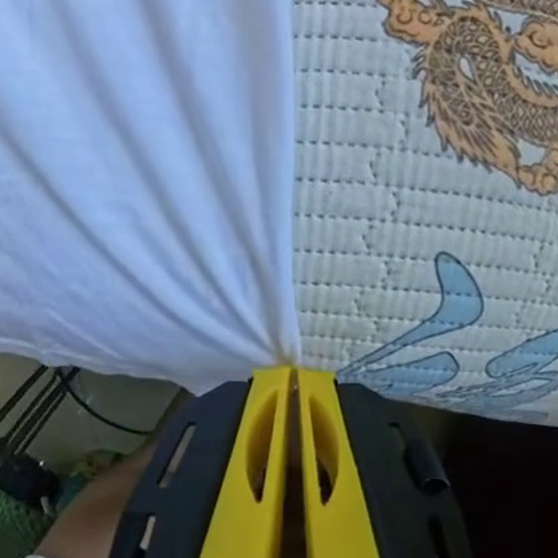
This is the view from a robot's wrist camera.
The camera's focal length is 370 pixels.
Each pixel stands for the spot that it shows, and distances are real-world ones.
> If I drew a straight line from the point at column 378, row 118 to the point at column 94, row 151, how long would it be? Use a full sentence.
Measured point to point, the point at column 378, row 118 and the point at column 94, row 151 are 10 centimeters apart.
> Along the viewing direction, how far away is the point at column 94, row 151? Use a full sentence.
In this image, the depth of the point at column 94, row 151 is roughly 13 centimeters.
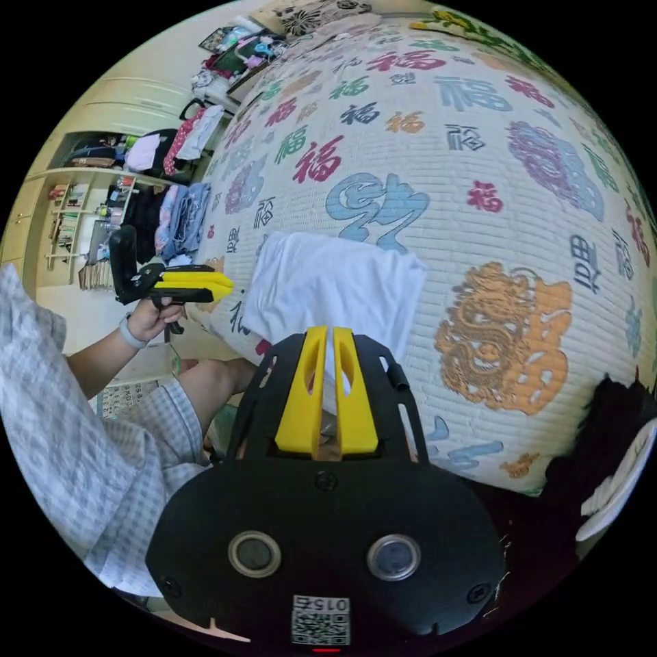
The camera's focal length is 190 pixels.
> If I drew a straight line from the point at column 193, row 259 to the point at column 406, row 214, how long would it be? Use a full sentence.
Measured point to point, the point at column 193, row 259 and the point at column 406, row 214 are 63 centimeters apart.
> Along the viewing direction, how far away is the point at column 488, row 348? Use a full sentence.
In this image, the depth of the point at column 488, row 348 is roughly 15 centimeters.
